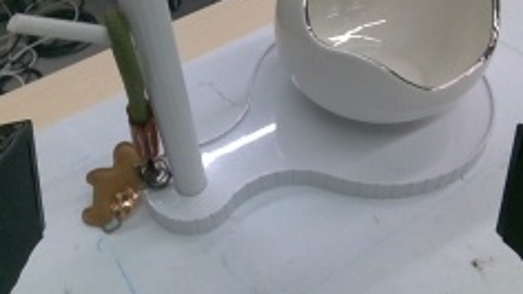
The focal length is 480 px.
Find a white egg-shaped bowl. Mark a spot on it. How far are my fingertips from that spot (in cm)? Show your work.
Where the fingertips would meet: pixel (262, 146), depth ≈ 11.4 cm
White egg-shaped bowl: pixel (386, 25), depth ≈ 34.0 cm
Ahead = object depth - fingertip depth = 34.0 - 11.4 = 22.6 cm
Right of the fingertips ≈ 10.7 cm
Down from the fingertips ≈ -7.1 cm
Total distance = sqrt(ahead^2 + right^2 + down^2) = sqrt(22.6^2 + 10.7^2 + (-7.1)^2) = 26.0 cm
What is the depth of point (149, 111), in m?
0.25
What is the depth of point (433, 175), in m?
0.29
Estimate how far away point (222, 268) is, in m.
0.28
